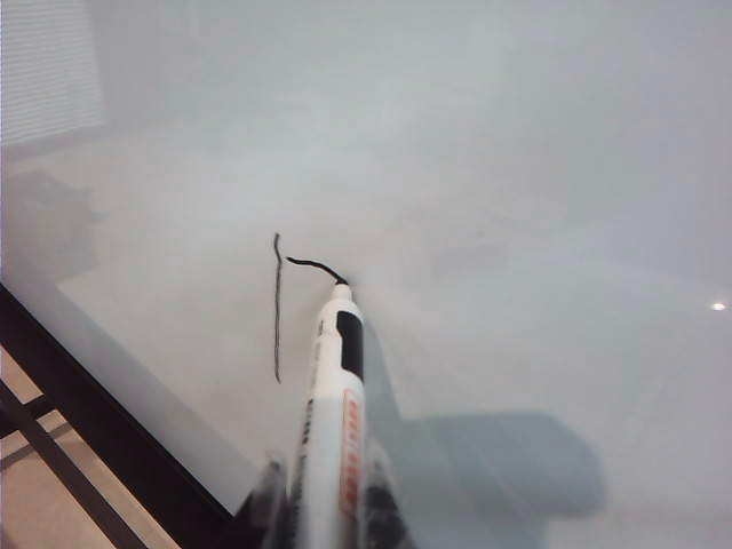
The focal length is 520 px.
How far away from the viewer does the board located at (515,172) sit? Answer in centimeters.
It's about 12.9 cm away.
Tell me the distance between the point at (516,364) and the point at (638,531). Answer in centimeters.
roughly 5.7 cm
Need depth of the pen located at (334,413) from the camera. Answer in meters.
0.115 m, roughly.
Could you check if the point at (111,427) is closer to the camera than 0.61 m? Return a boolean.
True
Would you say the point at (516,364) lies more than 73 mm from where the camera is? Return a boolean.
True
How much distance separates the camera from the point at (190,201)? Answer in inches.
About 9.5 in from the camera.
